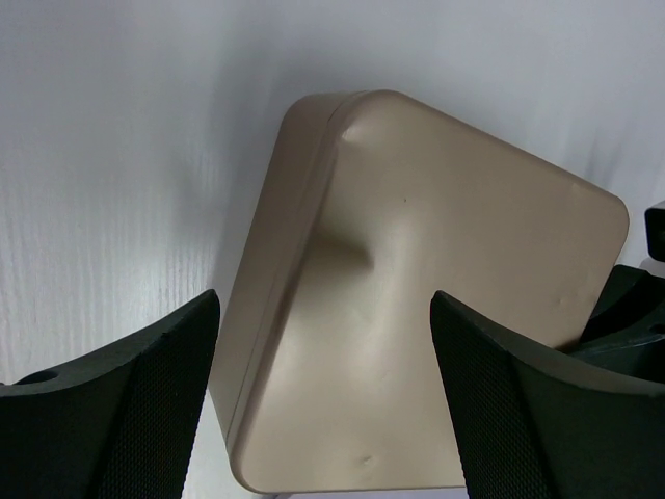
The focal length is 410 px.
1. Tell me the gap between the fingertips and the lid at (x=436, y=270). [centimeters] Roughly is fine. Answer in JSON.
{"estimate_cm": 6}
